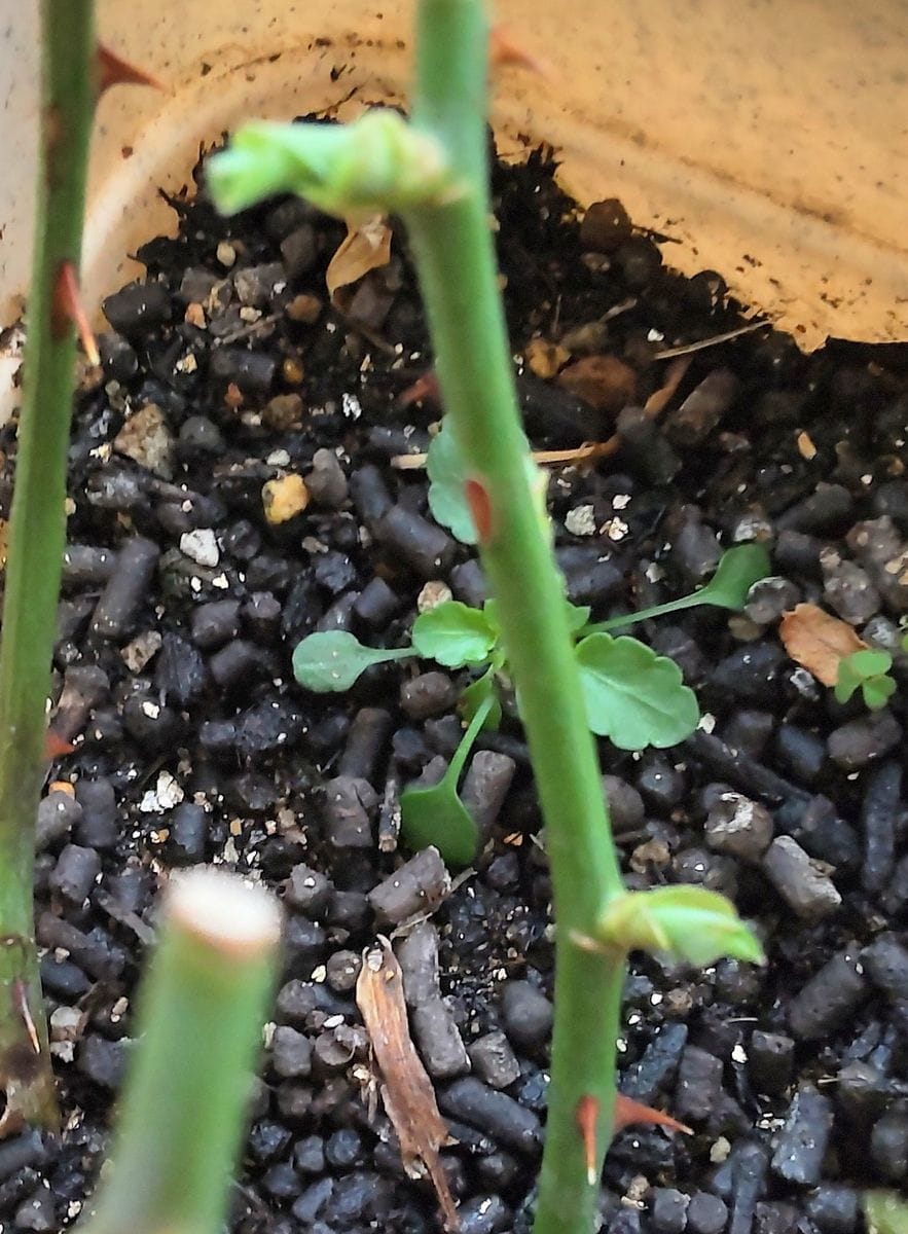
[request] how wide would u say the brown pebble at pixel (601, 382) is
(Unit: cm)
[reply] around 0.8 cm
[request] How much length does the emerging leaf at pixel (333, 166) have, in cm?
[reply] around 1.6 cm
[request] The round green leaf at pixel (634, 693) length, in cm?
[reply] around 1.7 cm
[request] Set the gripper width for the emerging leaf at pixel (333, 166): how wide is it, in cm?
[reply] around 0.6 cm
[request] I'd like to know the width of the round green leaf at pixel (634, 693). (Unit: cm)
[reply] around 1.2 cm
